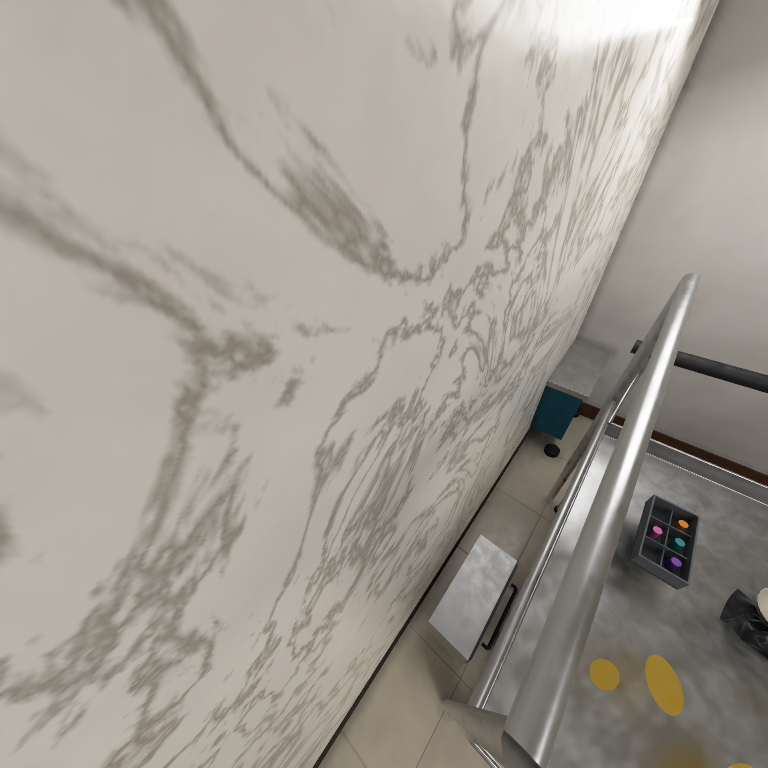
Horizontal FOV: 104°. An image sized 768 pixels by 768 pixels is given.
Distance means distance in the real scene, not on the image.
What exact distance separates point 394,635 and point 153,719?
1.398 meters

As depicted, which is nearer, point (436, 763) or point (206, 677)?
point (206, 677)

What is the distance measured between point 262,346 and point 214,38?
176 millimetres

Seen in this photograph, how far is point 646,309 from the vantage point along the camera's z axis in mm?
1784

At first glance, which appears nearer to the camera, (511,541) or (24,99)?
(24,99)

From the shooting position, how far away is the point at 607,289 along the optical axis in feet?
6.091

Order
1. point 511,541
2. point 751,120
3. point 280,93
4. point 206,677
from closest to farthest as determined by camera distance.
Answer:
point 280,93
point 206,677
point 751,120
point 511,541

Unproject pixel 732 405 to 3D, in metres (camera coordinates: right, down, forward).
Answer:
(2.077, 0.128, 1.776)

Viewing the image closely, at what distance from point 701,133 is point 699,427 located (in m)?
1.676

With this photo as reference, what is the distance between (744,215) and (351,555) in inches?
85.00

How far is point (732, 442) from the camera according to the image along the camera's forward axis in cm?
188.4

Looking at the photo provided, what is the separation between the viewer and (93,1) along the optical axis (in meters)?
0.124

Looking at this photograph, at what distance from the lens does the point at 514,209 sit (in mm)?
509

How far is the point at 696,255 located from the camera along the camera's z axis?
1.519 meters

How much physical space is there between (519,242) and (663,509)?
3.857 feet

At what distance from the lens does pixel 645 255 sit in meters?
1.648

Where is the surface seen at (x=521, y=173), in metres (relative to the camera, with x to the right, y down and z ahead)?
(0.219, -0.335, 0.475)

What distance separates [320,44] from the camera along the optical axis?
192 mm

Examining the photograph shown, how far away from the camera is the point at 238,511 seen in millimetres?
306

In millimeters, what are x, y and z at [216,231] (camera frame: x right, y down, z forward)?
(-107, -97, 190)

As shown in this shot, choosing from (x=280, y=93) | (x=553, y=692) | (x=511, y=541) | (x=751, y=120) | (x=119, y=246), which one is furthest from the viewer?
(x=511, y=541)

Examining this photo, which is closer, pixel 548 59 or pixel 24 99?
pixel 24 99

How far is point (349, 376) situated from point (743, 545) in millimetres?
1633
